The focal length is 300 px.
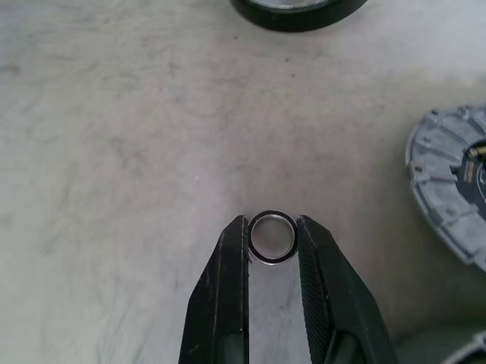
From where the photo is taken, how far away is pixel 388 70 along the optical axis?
12.2cm

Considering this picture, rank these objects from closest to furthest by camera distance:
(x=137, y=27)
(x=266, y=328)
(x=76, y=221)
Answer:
(x=266, y=328), (x=76, y=221), (x=137, y=27)

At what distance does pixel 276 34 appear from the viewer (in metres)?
0.130

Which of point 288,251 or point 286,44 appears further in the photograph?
point 286,44

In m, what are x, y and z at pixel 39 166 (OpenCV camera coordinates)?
(-0.082, -0.007, 0.123)

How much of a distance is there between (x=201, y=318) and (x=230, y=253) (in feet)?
0.064

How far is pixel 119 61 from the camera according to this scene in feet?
0.459

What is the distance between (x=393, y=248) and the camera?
0.099m

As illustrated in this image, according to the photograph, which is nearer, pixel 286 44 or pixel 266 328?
pixel 266 328

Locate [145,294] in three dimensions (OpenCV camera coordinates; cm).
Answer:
(-3.2, 3.8, 10.2)

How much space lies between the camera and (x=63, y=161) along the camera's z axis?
4.85 inches

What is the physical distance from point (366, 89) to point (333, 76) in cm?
1.4

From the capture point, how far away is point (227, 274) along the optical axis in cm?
7.2

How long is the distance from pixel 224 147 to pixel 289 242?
0.146 feet

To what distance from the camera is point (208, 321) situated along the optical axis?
62 millimetres

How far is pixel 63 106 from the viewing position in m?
0.133

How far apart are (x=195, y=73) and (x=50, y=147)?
2.72 inches
